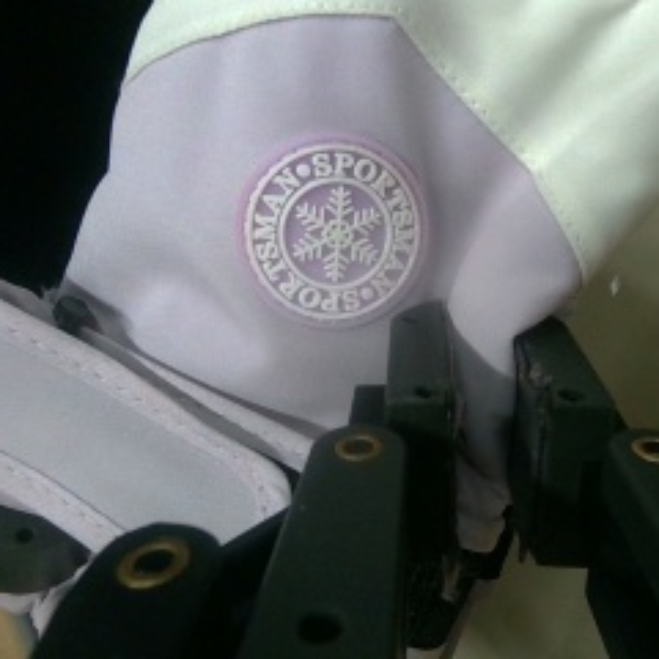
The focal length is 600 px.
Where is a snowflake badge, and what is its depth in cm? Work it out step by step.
Pixel: (336, 229)
Endpoints: (245, 233), (424, 233)
Apparent span = 424 − 245 = 179 px
Actual span ≈ 2.7 cm
Depth = focal length × actual span / apparent span = 600 × 2.7 / 179 = 9.1 cm
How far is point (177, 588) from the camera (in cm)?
5.1
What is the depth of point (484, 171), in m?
0.088
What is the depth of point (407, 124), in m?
0.086
